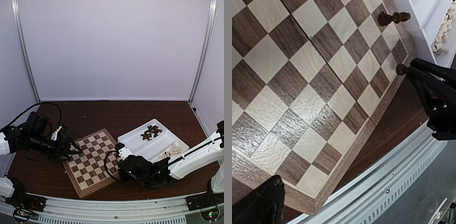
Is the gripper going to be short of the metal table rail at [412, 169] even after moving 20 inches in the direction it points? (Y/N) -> N
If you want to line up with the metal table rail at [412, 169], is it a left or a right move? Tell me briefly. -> Pretty sure it's right.
